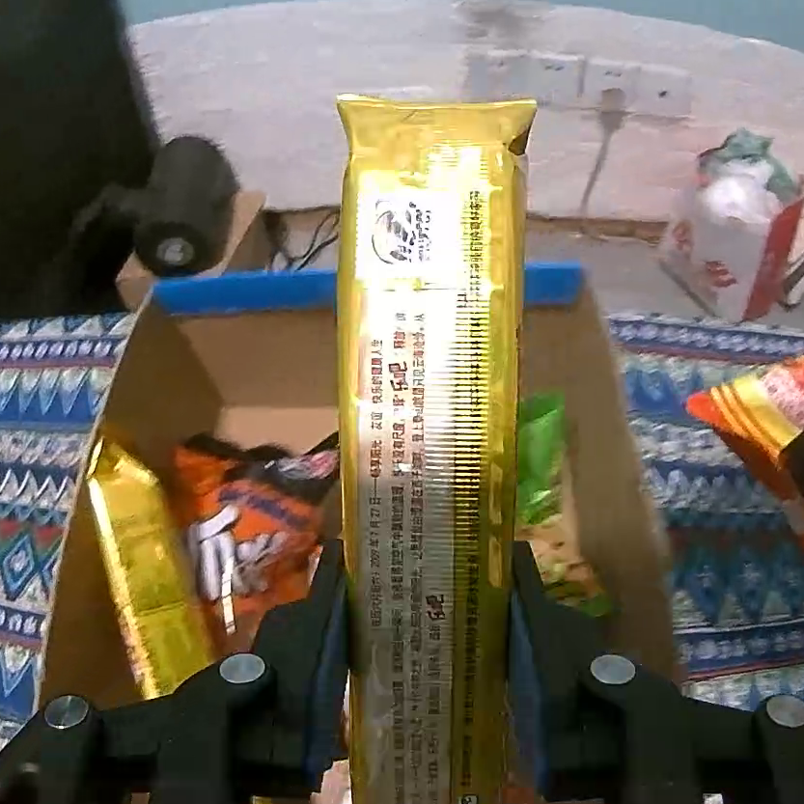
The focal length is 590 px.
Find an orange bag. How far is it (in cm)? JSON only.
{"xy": [242, 525], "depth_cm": 24.1}
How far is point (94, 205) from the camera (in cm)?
69.2
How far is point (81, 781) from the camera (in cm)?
5.3
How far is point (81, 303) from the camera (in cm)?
70.8
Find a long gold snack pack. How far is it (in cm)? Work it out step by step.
Pixel: (430, 485)
Edges: (340, 532), (514, 533)
Size in the image = sqrt((514 - 340)^2 + (533 - 532)^2) = 174 px
True size: about 2.9 cm
Depth = focal length * true size / size in the image = 590 * 2.9 / 174 = 9.8 cm
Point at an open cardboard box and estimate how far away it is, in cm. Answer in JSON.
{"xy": [195, 371], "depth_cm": 32.6}
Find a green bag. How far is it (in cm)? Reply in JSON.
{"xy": [542, 467], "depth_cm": 28.7}
